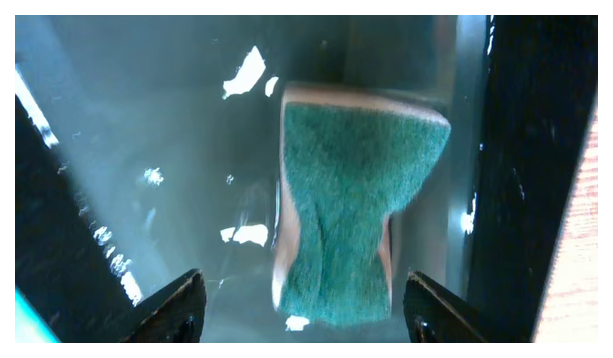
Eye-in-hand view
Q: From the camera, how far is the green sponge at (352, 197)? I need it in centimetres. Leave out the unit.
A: 10.0
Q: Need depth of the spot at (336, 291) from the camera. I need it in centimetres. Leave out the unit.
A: 11.5
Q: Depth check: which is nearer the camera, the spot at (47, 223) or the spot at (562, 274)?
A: spot at (47, 223)
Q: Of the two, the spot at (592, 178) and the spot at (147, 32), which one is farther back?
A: spot at (592, 178)
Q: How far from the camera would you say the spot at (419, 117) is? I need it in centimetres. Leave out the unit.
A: 9.1
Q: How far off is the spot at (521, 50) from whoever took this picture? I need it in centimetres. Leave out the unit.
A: 9.0
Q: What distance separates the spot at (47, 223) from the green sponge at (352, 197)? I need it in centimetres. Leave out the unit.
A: 12.0
